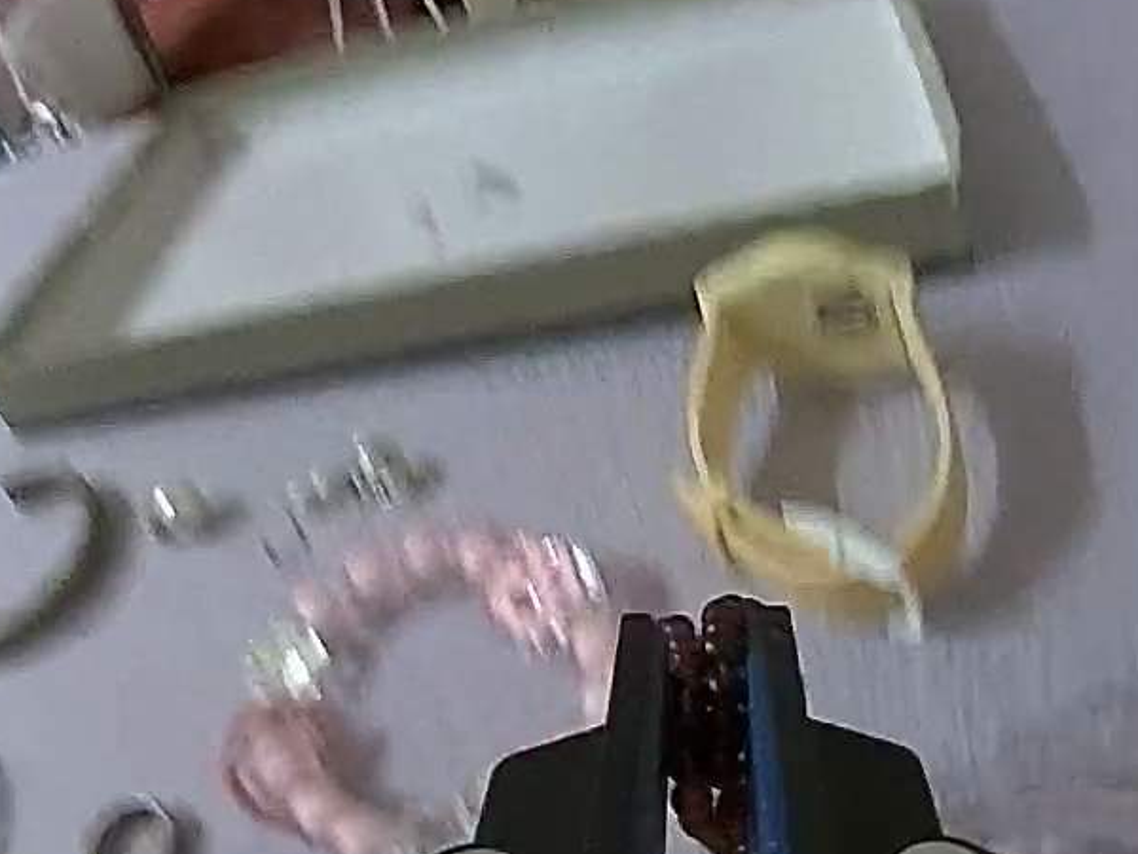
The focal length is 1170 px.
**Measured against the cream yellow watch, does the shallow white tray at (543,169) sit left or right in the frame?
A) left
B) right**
A

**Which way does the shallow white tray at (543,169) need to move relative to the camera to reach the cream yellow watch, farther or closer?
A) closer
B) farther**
A

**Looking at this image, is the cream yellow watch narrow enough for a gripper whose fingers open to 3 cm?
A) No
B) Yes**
A

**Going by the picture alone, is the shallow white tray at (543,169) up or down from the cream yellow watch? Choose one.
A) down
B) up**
B

